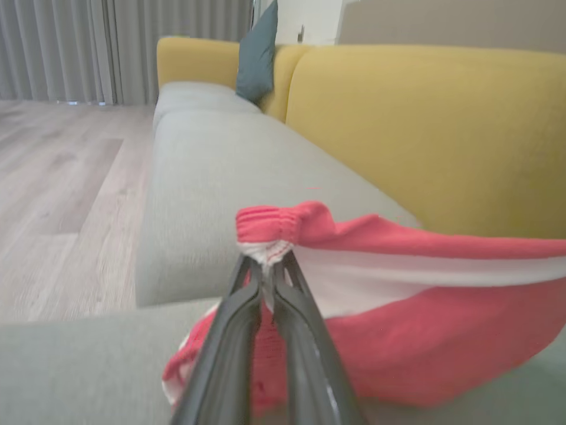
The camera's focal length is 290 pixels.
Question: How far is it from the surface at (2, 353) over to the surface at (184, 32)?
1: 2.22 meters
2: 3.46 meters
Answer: 2: 3.46 meters

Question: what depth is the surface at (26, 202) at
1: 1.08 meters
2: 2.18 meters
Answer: 1: 1.08 meters

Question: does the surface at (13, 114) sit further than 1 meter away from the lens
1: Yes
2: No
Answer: 1: Yes

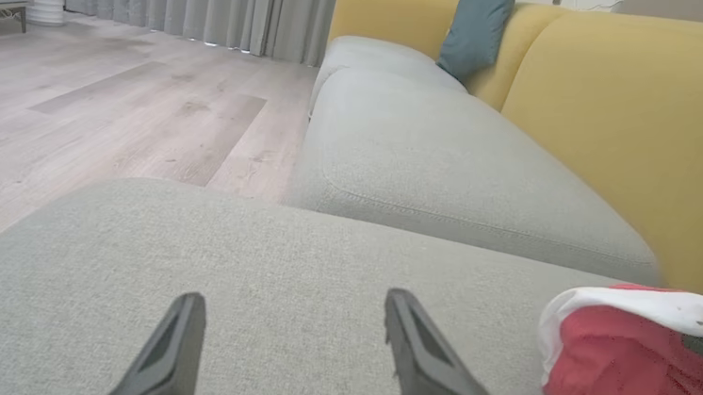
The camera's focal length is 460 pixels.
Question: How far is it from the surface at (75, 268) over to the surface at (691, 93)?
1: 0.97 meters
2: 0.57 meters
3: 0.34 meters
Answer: 1: 0.97 meters

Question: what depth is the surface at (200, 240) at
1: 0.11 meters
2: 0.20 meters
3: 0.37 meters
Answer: 3: 0.37 meters

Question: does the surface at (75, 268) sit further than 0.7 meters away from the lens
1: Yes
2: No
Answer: 2: No

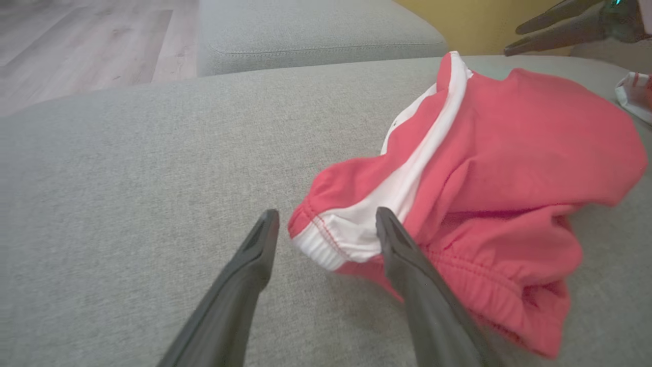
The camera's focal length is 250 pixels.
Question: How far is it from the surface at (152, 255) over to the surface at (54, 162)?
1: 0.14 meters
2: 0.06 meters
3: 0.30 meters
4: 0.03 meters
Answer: 1: 0.14 meters

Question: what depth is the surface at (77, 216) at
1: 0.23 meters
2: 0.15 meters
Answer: 2: 0.15 meters

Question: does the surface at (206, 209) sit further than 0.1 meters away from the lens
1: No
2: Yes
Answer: 2: Yes

